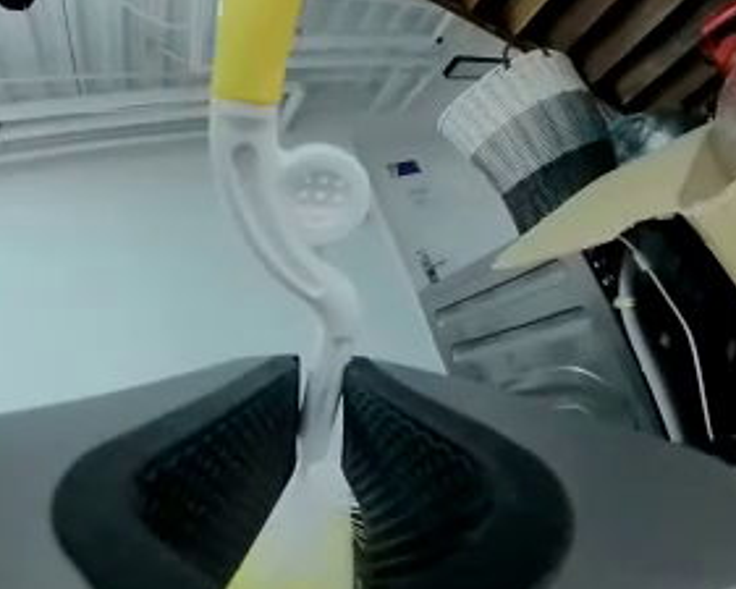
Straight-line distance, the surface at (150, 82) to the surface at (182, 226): 0.86 metres.
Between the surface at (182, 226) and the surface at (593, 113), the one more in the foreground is the surface at (593, 113).
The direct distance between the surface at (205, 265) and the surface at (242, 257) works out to 0.22 metres.
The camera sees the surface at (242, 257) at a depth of 2.23 metres.
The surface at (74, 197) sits 1.83 metres from the camera.
